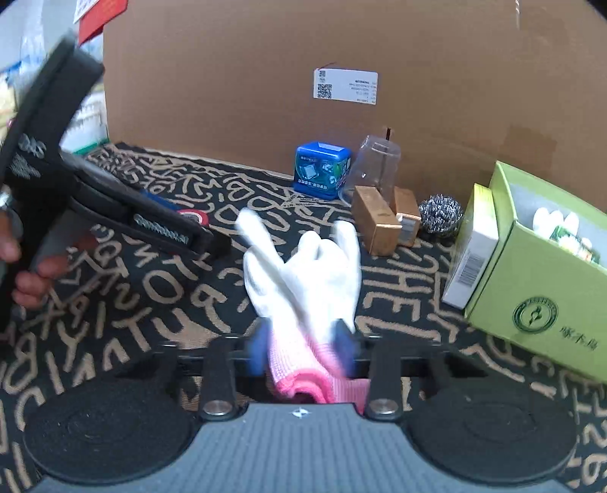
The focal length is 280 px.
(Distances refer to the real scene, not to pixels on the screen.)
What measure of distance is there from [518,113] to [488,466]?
0.337m

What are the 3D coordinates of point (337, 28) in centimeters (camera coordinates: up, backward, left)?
(26.8, -24.9, -4.3)

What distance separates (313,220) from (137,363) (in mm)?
229

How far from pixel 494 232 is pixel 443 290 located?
67mm

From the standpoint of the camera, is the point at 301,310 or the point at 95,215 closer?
the point at 95,215

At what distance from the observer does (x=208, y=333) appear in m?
0.163

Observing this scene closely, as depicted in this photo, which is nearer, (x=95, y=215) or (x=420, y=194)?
(x=95, y=215)

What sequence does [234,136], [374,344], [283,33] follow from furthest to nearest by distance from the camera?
[234,136] > [283,33] > [374,344]

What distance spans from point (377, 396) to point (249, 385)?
0.289ft

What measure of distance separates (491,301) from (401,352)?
0.124 meters

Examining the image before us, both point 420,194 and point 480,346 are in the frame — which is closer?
point 480,346

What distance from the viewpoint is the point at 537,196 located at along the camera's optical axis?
0.715 feet

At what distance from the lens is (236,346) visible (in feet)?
0.297

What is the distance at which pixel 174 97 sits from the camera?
1.311 ft

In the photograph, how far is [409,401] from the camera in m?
0.124

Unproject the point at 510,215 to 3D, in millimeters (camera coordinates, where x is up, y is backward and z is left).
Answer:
(27, -142, -132)

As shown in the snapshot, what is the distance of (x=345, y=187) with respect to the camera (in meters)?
0.329

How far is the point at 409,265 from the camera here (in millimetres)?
232

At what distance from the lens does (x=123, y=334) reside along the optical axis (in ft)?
0.499

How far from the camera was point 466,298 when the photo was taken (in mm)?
185

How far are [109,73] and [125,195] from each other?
632 mm

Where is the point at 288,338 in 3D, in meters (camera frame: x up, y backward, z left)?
(-0.037, -0.127, 0.006)

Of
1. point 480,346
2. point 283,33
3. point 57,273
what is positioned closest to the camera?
point 57,273
